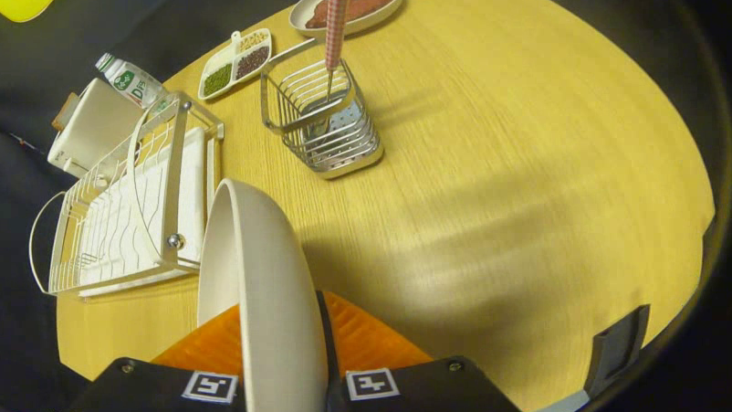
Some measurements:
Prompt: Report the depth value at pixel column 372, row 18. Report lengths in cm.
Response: 35.0 cm.

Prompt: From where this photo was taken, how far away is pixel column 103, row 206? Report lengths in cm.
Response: 40.1 cm.

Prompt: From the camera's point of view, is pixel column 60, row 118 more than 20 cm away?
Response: Yes.

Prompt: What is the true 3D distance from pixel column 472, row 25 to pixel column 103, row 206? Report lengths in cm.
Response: 71.3 cm.

